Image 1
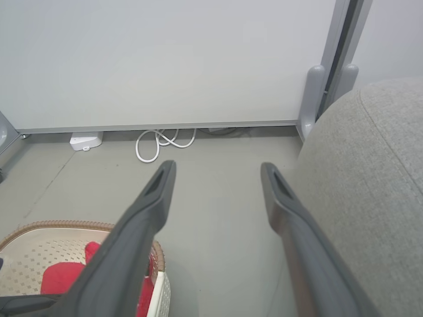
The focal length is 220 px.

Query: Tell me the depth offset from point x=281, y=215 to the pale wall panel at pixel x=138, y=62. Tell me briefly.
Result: Close to 0.455 m.
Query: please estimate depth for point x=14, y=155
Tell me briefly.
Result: 0.746 m.
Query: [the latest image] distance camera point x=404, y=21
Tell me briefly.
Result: Point x=404, y=21 sits about 0.419 m away.
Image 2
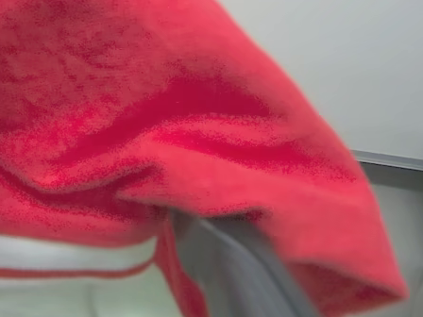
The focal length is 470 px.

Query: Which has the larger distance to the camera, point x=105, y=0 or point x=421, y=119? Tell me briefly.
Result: I'd go with point x=421, y=119.
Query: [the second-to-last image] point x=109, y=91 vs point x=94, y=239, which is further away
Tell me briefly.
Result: Point x=109, y=91 is deeper.
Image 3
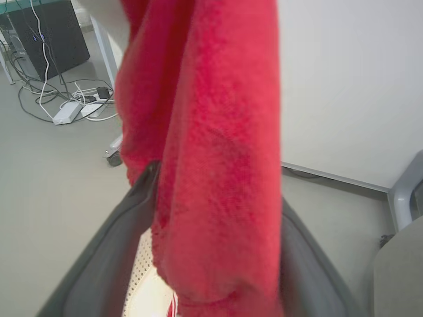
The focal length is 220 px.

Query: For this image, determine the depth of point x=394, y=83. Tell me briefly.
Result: I'd estimate 0.467 m.
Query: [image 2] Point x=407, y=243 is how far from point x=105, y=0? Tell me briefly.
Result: roughly 0.756 m
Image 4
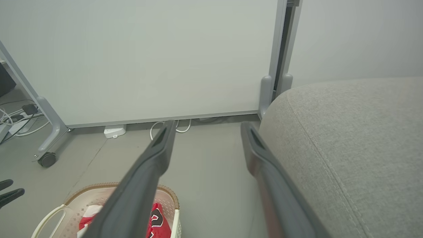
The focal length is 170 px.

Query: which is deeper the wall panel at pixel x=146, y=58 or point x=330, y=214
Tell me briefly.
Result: The farther one is the wall panel at pixel x=146, y=58.
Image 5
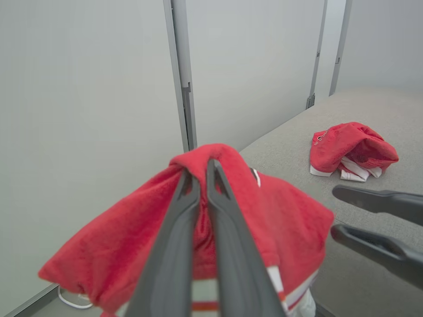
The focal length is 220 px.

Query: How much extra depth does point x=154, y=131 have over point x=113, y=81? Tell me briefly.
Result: 0.150 m behind.
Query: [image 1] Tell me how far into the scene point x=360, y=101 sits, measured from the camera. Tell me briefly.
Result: Roughly 0.242 m.
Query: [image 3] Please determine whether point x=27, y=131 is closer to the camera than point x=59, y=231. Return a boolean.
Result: false
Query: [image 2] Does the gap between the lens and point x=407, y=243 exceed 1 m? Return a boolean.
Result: false
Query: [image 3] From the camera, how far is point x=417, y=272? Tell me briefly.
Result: About 0.314 m from the camera.
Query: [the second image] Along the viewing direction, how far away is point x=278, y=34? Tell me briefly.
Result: 0.650 m.
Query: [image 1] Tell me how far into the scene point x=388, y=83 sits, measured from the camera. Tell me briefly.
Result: Somewhere near 0.245 m.
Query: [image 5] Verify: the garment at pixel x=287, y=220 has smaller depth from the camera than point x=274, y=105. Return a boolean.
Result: true
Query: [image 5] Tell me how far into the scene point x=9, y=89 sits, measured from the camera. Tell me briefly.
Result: 0.394 m, roughly.
